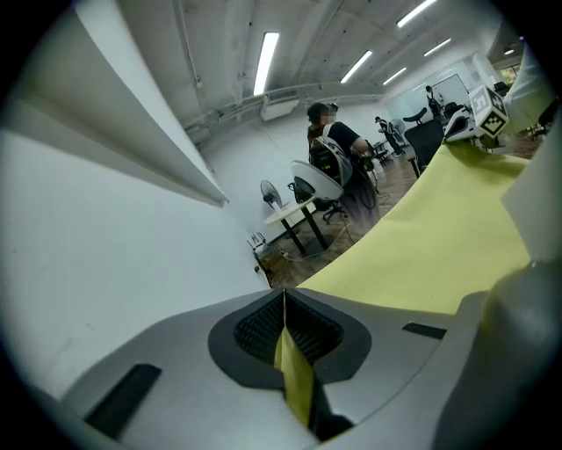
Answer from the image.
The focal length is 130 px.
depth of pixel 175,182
0.684 m.
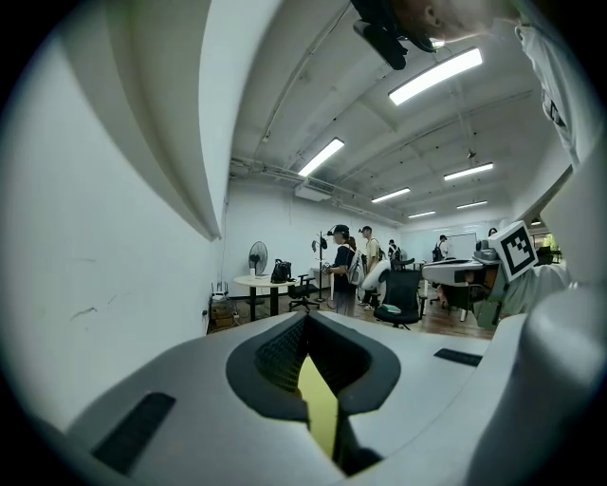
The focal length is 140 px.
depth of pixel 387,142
2.315 m.
